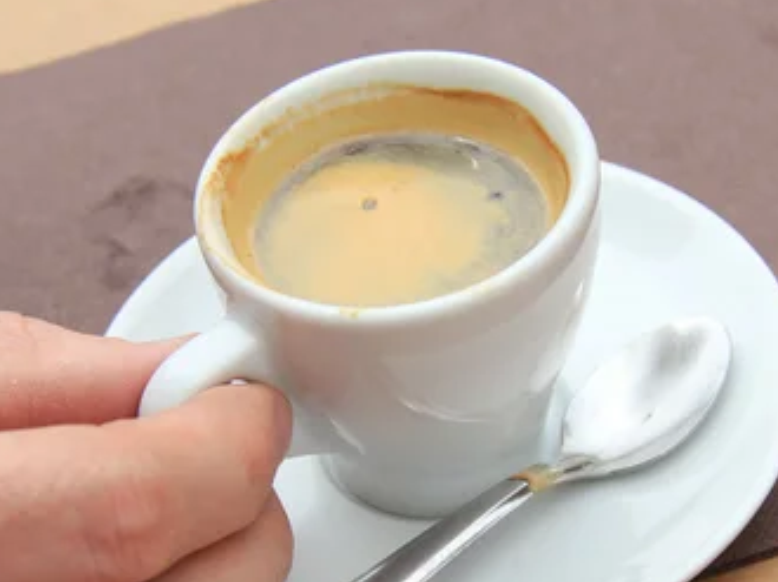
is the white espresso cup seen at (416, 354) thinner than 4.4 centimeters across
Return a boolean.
false
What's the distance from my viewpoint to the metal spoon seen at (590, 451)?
36.1 centimeters
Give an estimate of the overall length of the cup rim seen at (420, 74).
6.8 centimeters
